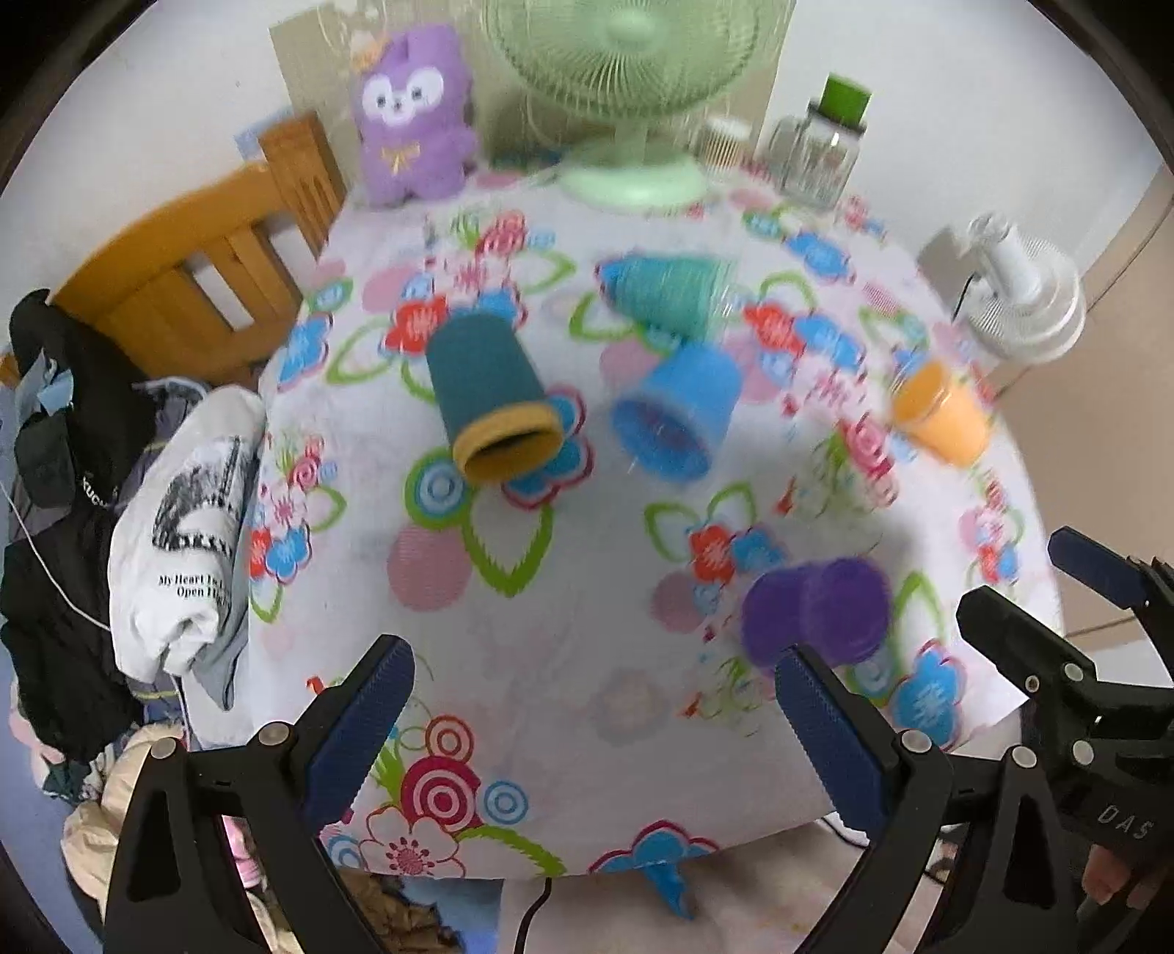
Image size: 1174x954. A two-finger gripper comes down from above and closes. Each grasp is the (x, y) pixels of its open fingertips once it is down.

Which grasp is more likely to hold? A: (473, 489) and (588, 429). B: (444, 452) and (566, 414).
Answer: B

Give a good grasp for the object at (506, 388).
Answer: [[426, 417], [548, 370]]

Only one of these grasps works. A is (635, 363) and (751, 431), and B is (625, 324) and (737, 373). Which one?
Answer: A

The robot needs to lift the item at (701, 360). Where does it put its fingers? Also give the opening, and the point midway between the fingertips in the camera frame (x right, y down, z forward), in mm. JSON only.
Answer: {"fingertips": [[627, 369], [754, 423]], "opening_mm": 86, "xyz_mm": [62, -71, 268]}

